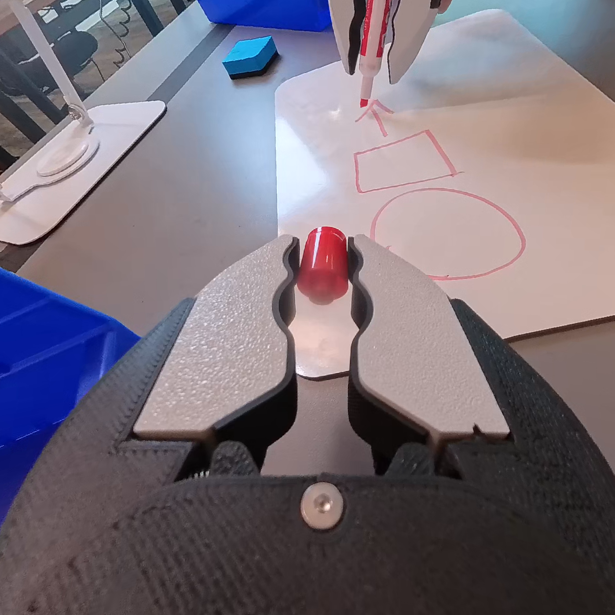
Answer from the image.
I'd like to know the distance between the grey table seen at (185,207) and the square seen at (402,161).
179 millimetres.
Is the whiteboard seen at (542,134) at a shallower depth than the red cap seen at (322,266)?
No.
Guess how far the blue eraser seen at (250,56) is from the lens.
361 millimetres.
Of the grey table seen at (185,207) and the square seen at (402,161), is the latter farther from the camera?
No.
I wonder if the circle seen at (448,235) is further away from the camera than the point at (275,225).
No.
How far away does the point at (66,94) sit from the point where this was shot?
407 millimetres.
camera to the point at (374,142) distance pls
257 millimetres.
